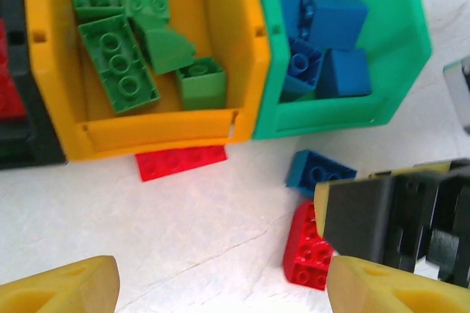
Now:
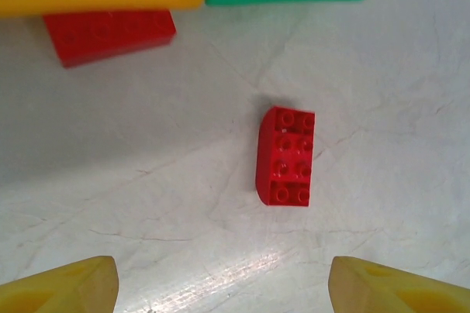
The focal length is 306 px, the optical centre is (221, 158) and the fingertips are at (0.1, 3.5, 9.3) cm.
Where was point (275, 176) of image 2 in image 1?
[300, 259]
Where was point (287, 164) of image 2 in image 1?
[311, 251]
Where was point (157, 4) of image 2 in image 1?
[214, 144]
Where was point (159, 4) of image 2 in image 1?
[216, 143]
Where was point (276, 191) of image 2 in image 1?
[298, 273]
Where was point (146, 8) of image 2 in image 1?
[207, 145]
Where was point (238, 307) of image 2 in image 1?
out of view
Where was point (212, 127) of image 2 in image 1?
[250, 227]
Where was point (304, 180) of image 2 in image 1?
[324, 267]
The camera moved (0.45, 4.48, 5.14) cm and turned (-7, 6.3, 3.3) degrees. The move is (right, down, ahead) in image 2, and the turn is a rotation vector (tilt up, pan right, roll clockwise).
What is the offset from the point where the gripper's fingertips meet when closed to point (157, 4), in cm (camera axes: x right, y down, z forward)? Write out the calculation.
Same point in image 1: (214, 144)
Lens distortion: small
Corrected for the turn = (214, 144) rotated by (7, -6.3, -3.3) degrees = (178, 107)
Disparity in y = 107 - 4 = 103 px
Pixels from centre = 107 - 158 = -51 px
Depth = (focal length × move down - pixels from centre × move ahead) / disparity = (306 × 4.48 - (-51) × 5.14) / 103 = (1370.88 - (-262.14)) / 103 = 1633.02 / 103 = 15.9 cm
Right of the camera ≈ -3.4 cm
Down from the camera ≈ -8.2 cm
From the fingertips = (right, down, depth) - fingertips = (-3.4, -8.2, 15.9) - (0.1, 3.5, 9.3) = (-3.5, -11.7, 6.6) cm
Between the fingers? no
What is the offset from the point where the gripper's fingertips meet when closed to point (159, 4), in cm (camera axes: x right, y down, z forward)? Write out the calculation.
Same point in image 1: (216, 143)
Lens distortion: small
Corrected for the turn = (216, 143) rotated by (7, -6.3, -3.3) degrees = (180, 106)
Disparity in y = 106 - 4 = 102 px
Pixels from centre = 106 - 158 = -52 px
Depth = (focal length × move down - pixels from centre × move ahead) / disparity = (306 × 4.48 - (-52) × 5.14) / 102 = (1370.88 - (-267.28)) / 102 = 1638.16 / 102 = 16.1 cm
Right of the camera = (x - centre x) × depth / focal length = (159 - 221) × 16.1 / 306 = -3.3 cm
Down from the camera = (y - centre y) × depth / focal length = (4 - 158) × 16.1 / 306 = -8.1 cm
From the fingertips = (right, down, depth) - fingertips = (-3.3, -8.1, 16.1) - (0.1, 3.5, 9.3) = (-3.4, -11.6, 6.8) cm
Between the fingers? no
